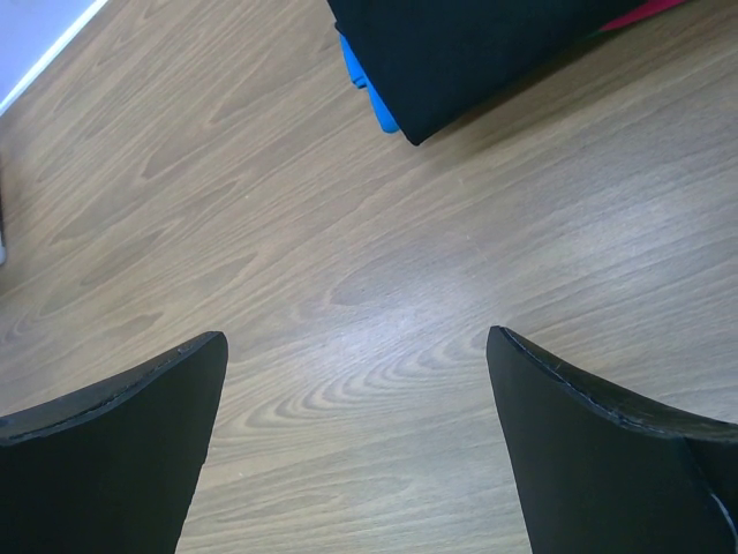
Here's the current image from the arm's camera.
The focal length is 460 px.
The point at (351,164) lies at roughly 35.7 centimeters from the camera.
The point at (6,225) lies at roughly 62.4 centimeters from the camera.
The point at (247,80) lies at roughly 41.8 centimeters from the camera.
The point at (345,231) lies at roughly 35.6 centimeters from the camera.
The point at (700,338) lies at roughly 24.3 centimeters from the camera.
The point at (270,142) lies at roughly 39.9 centimeters from the camera.
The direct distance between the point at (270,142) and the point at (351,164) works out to 8.9 centimeters.
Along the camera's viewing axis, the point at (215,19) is 44.3 centimeters out.
